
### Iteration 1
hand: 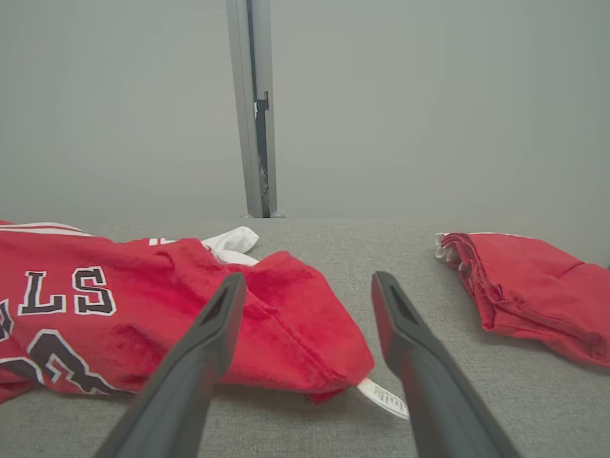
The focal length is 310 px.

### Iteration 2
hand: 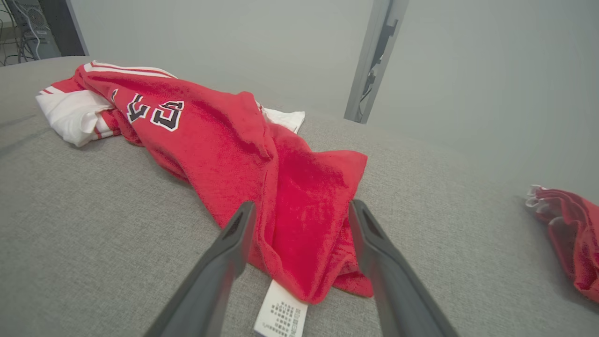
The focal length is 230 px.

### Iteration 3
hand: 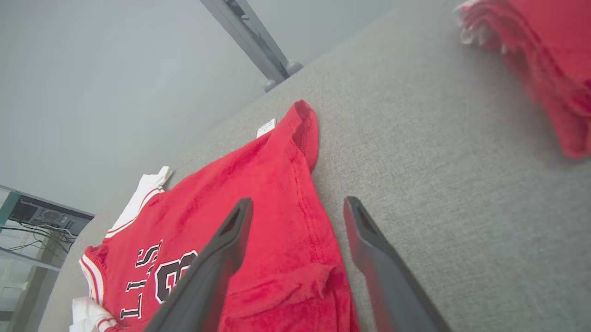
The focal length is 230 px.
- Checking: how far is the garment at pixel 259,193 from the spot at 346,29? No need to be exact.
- 517 millimeters
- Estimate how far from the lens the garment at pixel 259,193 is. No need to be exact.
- 218 millimeters
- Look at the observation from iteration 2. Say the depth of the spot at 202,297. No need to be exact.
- 65 millimeters
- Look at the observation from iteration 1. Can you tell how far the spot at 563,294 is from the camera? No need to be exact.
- 252 millimeters
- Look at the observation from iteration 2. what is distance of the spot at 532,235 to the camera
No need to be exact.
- 241 millimeters
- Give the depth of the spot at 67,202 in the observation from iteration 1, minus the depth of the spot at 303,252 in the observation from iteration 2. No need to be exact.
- 562 millimeters
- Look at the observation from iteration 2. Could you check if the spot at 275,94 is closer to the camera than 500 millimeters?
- No
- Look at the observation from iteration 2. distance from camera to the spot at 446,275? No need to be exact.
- 190 millimeters
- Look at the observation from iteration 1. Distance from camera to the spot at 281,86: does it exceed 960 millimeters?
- No
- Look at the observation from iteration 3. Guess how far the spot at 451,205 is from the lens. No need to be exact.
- 140 millimeters
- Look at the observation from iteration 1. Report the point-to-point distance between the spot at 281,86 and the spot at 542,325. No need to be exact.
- 618 millimeters
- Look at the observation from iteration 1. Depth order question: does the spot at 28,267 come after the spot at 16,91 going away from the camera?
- No
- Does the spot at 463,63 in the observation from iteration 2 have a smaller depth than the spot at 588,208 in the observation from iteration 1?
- Yes
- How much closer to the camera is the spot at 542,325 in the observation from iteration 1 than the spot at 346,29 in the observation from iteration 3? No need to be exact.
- 301 millimeters
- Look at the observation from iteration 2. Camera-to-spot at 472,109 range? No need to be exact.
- 586 millimeters
